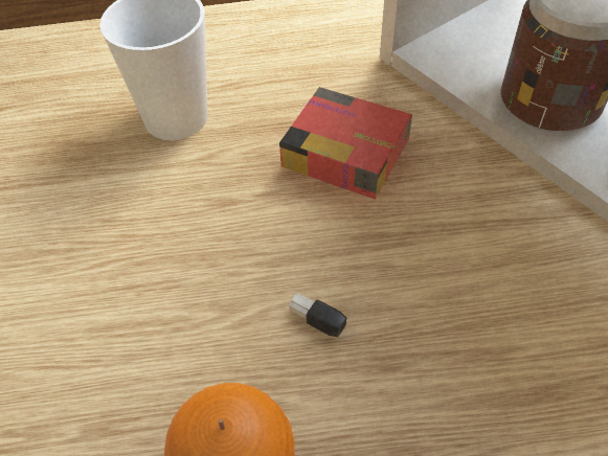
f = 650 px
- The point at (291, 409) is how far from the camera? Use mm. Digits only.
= 418
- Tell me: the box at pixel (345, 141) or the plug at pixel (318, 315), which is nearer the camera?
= plug
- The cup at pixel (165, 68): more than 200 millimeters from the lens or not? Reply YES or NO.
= YES
